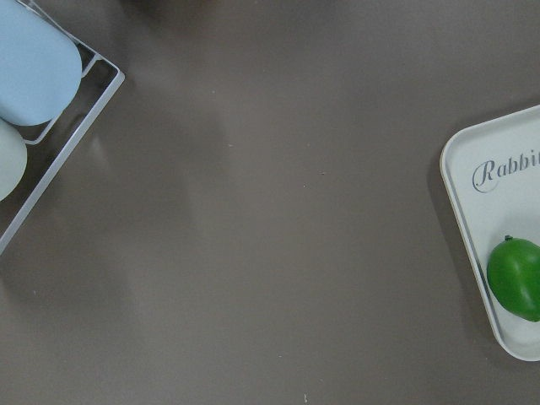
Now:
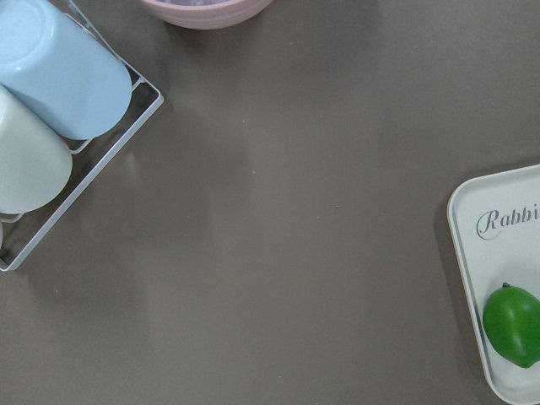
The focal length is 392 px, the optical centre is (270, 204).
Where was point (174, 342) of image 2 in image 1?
[164, 334]
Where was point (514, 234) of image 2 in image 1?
[512, 183]
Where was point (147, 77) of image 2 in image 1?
[103, 53]
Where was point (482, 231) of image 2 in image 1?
[478, 184]
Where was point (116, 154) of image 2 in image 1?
[81, 141]
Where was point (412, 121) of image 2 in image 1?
[394, 73]
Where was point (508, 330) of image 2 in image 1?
[514, 284]
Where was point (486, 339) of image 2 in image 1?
[492, 296]
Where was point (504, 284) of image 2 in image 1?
[507, 237]
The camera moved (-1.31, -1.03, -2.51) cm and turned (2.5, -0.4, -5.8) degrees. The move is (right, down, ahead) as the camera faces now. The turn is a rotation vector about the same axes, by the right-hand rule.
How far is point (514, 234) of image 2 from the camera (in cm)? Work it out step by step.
Same point in image 1: (512, 183)
Lens distortion: small
With the camera's turn undone = (512, 183) rotated by (-2.5, 0.4, 5.8) degrees = (516, 225)
Parallax in y = 225 - 234 = -9 px, too small to triangulate
Estimated depth ≈ 39.1 cm
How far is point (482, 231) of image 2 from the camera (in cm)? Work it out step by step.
Same point in image 1: (478, 184)
Lens distortion: small
With the camera's turn undone = (478, 184) rotated by (-2.5, 0.4, 5.8) degrees = (482, 222)
Parallax in y = 222 - 231 = -9 px, too small to triangulate
Estimated depth ≈ 39.0 cm
